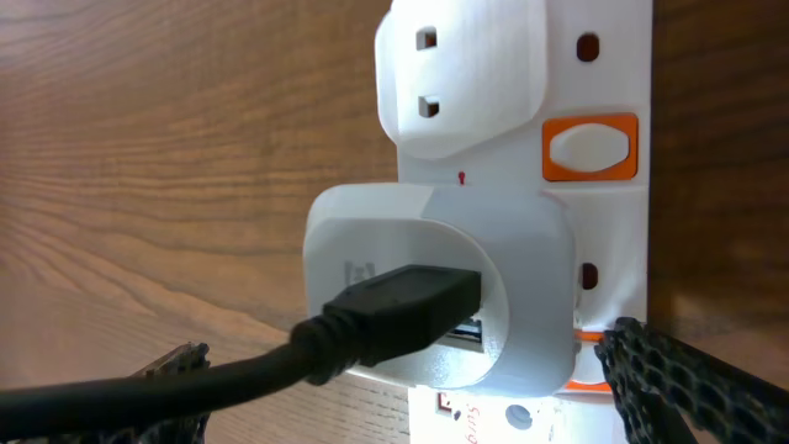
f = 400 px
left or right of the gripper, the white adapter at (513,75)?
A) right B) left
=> A) right
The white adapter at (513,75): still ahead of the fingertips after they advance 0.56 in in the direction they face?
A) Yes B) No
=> A) Yes
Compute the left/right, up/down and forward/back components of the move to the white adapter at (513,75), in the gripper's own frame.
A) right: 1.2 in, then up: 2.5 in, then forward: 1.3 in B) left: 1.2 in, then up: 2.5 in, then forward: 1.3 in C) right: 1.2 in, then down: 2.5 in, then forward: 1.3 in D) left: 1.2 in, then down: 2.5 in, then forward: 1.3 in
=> A) right: 1.2 in, then up: 2.5 in, then forward: 1.3 in
